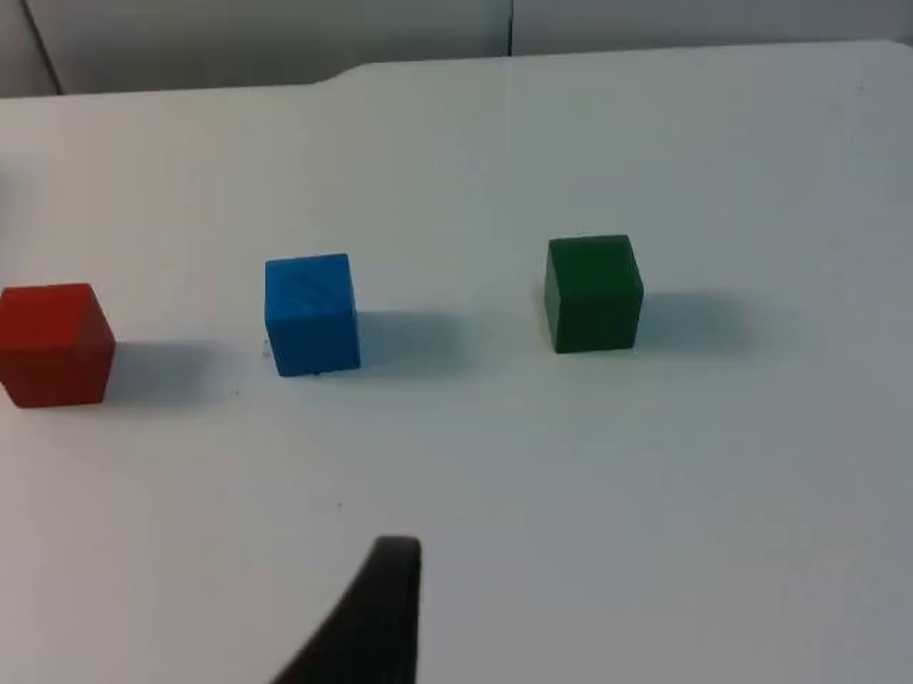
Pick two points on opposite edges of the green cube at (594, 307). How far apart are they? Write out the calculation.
Physical span ≈ 6.8 cm
Edges: (590, 237), (597, 350)
Apparent span = sqrt((597 - 590)^2 + (350 - 237)^2) = 113 px
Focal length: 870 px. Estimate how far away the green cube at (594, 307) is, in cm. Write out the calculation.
Depth = focal length * physical span / apparent span = 870 * 6.8 / 113 = 52.4 cm
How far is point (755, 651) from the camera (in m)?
0.404
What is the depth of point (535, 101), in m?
0.712
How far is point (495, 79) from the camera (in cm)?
73.6
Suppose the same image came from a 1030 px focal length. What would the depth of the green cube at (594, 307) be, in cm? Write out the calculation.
Depth = focal length * physical span / apparent span = 1030 * 6.8 / 113 = 62.0 cm
